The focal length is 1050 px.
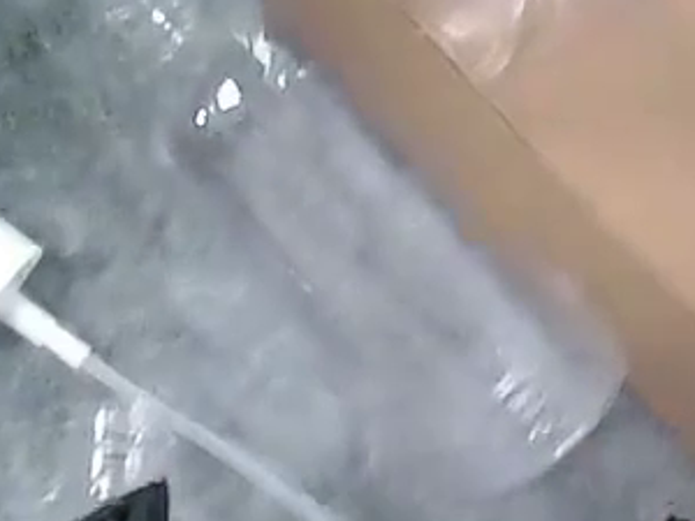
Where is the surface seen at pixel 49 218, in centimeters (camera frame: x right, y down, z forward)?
(-5.8, -0.8, 20.2)

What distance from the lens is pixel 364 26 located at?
192 millimetres

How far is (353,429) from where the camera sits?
21.2 centimetres

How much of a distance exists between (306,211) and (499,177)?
3.9cm

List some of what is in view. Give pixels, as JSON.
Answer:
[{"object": "uncapped clear bottle", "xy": [357, 265]}]

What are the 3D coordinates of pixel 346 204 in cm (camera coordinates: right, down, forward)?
(0.0, -1.1, 21.5)

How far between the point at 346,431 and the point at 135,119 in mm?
75

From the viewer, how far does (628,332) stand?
0.677 feet

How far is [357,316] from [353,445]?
2.7 centimetres

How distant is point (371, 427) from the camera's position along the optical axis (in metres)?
0.213

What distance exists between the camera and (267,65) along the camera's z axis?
213 mm

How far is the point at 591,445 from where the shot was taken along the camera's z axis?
224 millimetres

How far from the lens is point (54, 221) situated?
0.662ft

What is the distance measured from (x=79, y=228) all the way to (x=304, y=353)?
51 mm

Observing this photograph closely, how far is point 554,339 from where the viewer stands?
222mm
